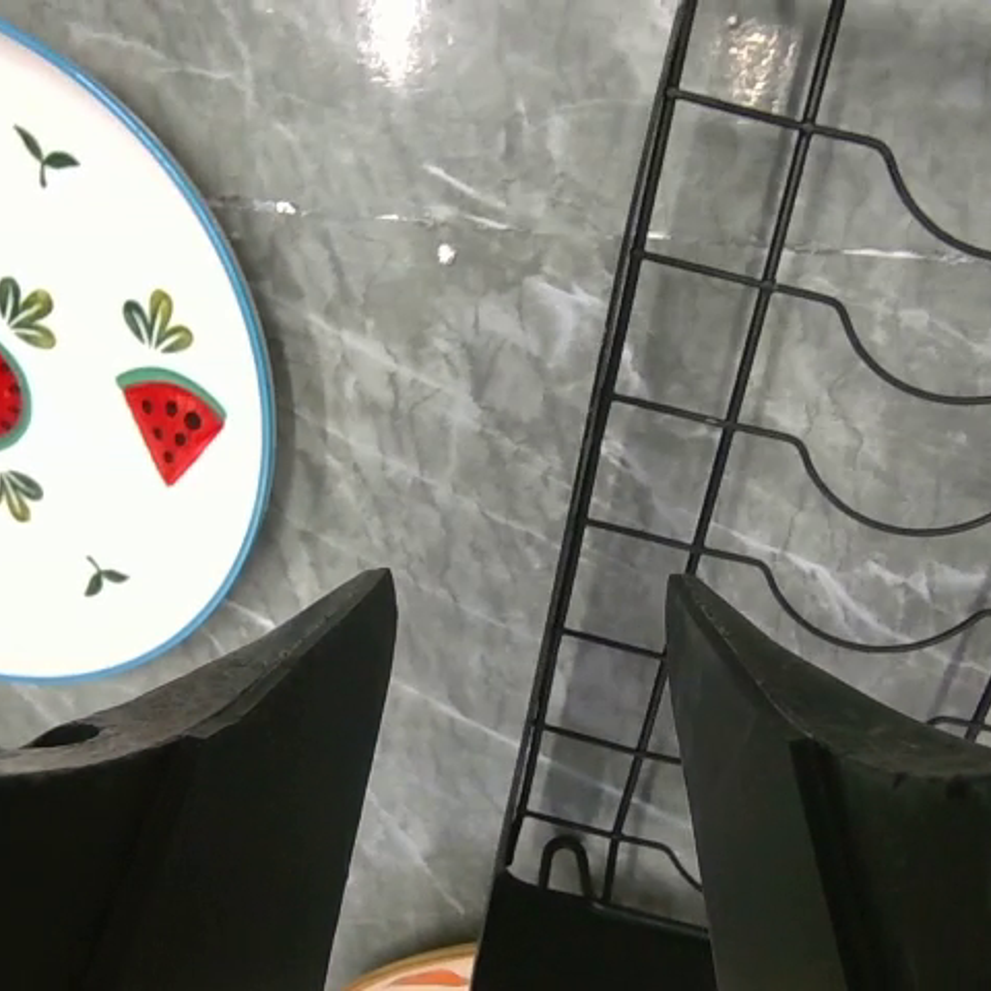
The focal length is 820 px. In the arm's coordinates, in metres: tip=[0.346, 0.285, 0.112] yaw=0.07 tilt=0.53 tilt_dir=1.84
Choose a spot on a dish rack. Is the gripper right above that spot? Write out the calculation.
Dish rack: at (554, 934)
Going straight down, the gripper lands at: (576, 439)
Gap right in the picture: about -0.003 m
Gap up in the picture: about -0.161 m
Picture right, in the arm's axes = (cos(yaw), sin(yaw)) = (cos(0.07), sin(0.07)) = (0.998, 0.070)
Picture up, in the arm's axes = (-sin(yaw), cos(yaw)) = (-0.070, 0.998)
Move = gap right * picture right + gap up * picture up = -0.003 * (0.998, 0.070) + (-0.161) * (-0.070, 0.998) = (0.008, -0.161) m
New position = tip + move = (0.346, 0.285) + (0.008, -0.161) = (0.354, 0.124) m
Distance to move = sqrt(0.008^2 + (-0.161)^2) = 0.161 m
Lined up (within 0.02 m)? 0.161 >= 0.02, so no
